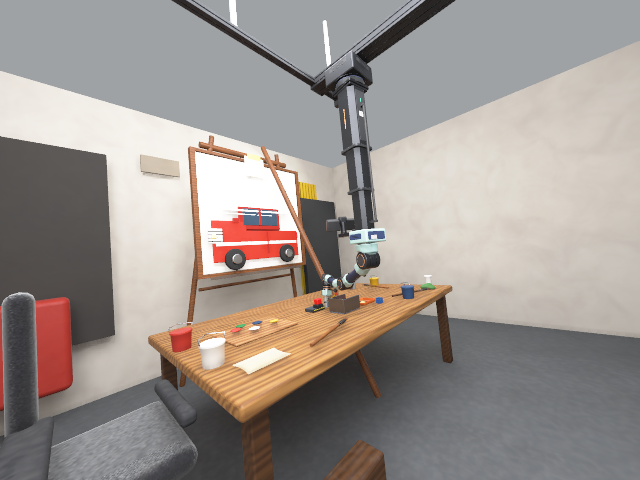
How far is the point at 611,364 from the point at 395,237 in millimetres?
2817

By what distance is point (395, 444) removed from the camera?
1.471m

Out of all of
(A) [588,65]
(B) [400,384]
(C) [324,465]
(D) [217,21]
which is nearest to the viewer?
(D) [217,21]

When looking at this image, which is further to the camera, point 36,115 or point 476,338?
point 476,338

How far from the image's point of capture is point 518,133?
315.6 centimetres

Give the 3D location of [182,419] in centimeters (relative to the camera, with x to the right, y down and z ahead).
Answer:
(-50.0, 65.3, 86.6)

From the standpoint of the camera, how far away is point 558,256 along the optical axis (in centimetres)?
292.9

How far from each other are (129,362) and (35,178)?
1961 millimetres

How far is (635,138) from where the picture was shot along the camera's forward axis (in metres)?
2.509

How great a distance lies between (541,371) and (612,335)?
141.8cm

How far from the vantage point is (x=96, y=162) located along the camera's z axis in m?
2.414

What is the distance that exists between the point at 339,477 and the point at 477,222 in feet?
11.672

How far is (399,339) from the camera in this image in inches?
122.17

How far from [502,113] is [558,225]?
165.1 centimetres

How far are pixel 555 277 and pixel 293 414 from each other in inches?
135.21

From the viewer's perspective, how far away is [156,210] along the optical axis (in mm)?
2856

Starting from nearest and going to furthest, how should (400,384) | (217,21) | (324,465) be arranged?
(217,21), (324,465), (400,384)

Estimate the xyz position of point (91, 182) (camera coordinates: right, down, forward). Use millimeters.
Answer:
(-2277, -573, 2371)

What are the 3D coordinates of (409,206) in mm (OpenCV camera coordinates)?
(1576, -590, 4190)

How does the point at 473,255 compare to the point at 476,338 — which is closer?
the point at 476,338

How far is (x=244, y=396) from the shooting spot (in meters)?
0.812

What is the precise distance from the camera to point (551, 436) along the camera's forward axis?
4.664 feet

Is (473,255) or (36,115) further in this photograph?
(473,255)
